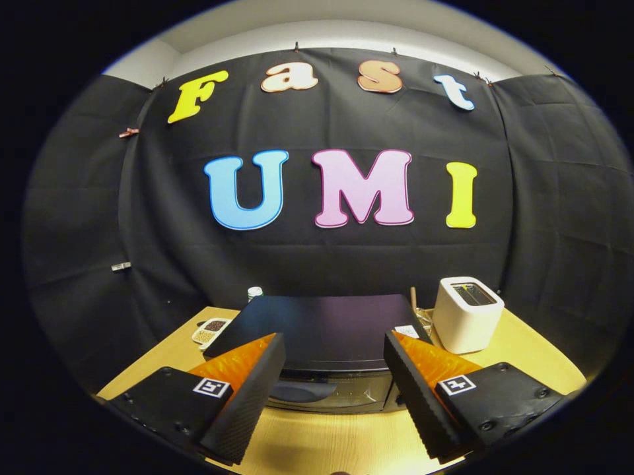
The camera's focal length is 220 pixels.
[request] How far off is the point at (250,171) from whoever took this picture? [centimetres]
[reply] Around 77.3 centimetres.
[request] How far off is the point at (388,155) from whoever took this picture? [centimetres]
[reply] Around 73.7 centimetres.
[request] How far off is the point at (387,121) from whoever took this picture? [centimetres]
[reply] Around 72.5 centimetres.
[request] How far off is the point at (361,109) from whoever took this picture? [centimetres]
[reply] Around 72.5 centimetres.
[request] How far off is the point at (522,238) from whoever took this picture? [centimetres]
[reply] Around 67.5 centimetres.
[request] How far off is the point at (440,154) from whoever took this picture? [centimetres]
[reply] Around 72.7 centimetres.
